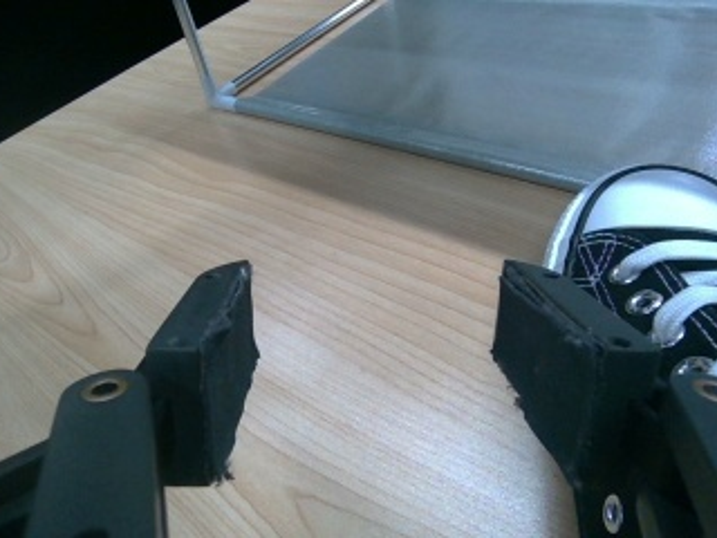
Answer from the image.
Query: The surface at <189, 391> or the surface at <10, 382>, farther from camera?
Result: the surface at <10, 382>
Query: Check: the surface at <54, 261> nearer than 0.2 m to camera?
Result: no
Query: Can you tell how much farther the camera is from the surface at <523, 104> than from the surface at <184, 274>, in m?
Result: about 0.056 m
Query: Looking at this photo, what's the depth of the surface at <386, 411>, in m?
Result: about 0.193 m
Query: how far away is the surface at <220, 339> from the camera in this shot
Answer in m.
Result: about 0.078 m
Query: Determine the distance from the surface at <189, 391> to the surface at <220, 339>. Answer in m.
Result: about 0.010 m
